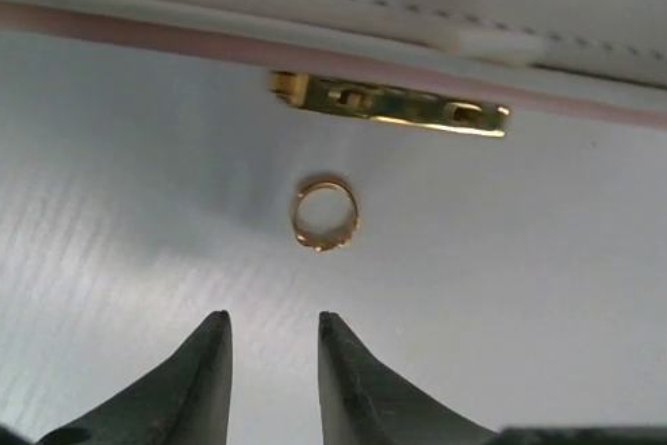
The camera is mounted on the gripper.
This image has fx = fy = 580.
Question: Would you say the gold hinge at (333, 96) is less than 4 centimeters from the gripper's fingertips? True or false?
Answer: false

